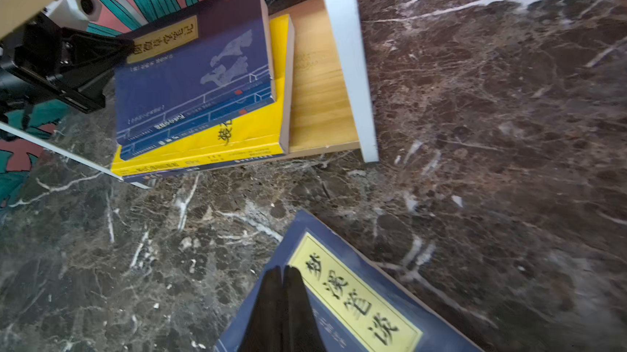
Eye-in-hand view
Query: Which item is farther from the fingertips of the robot's gripper, the yellow label @ <353, 296> or the yellow book @ <254, 126>?
Result: The yellow book.
Query: In the camera image, which side of the top navy book @ <198, 74> is the hand on: right or left?
Result: Right.
Query: Is 20 in forward too far, in the sense that the gripper's fingertips would go past the top navy book @ <198, 74>? Write 1 for yes and 0 for no.
Result: 1
Query: in the photo, does the top navy book @ <198, 74> have to go down or up to get to the yellow label @ <353, 296>?
Result: Down.
